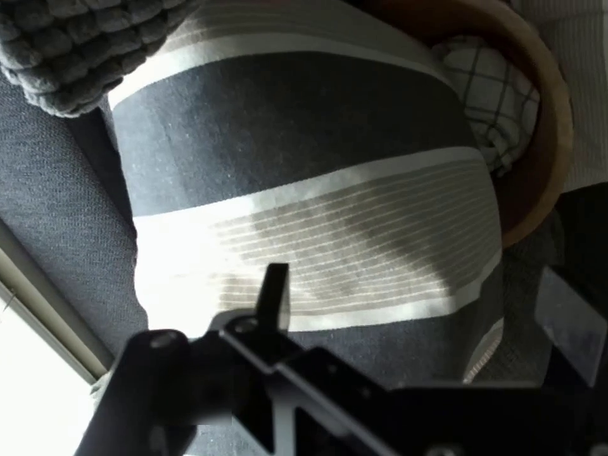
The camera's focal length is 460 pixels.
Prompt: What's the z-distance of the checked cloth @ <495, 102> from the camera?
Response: 51.9 centimeters

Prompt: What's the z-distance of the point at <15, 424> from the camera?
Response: 57.7 centimeters

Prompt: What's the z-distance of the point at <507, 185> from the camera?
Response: 55.1 centimeters

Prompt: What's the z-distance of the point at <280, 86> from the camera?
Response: 24.9 centimeters

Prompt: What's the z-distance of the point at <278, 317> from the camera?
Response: 12.7 centimeters

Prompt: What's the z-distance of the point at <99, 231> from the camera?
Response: 52.2 centimeters

